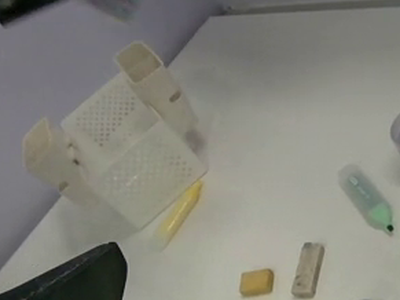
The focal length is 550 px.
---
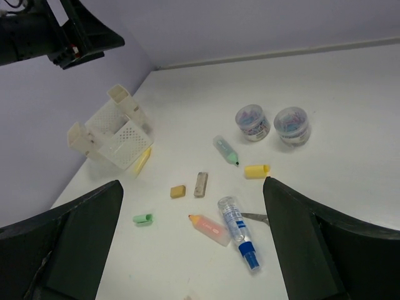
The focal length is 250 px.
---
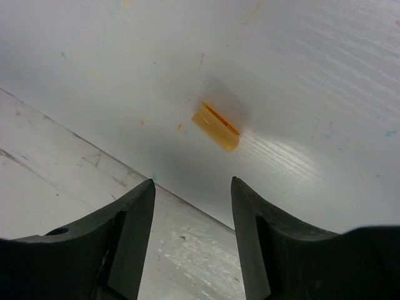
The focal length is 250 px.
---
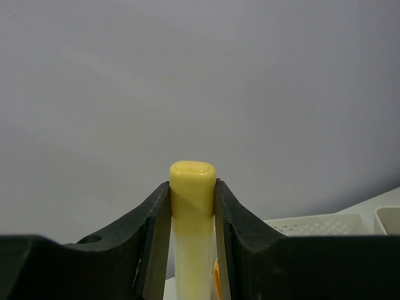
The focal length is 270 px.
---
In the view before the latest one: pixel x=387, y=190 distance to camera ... 17.7 cm
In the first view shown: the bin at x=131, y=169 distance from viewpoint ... 68.2 cm
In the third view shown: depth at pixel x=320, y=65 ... 16.1 cm
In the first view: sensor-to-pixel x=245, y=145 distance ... 71.2 cm
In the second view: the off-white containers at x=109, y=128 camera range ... 82.1 cm
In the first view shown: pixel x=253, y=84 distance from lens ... 79.6 cm
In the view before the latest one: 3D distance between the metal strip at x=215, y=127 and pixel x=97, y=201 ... 18.5 cm
